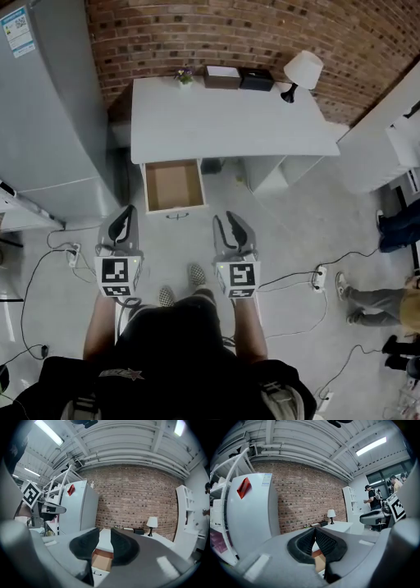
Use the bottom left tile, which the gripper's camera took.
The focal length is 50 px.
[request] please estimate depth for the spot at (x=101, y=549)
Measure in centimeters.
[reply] About 49.7 centimeters from the camera.
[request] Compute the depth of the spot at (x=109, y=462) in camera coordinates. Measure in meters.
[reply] Depth: 1.238 meters.
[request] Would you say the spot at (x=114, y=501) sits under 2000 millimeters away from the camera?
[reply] yes
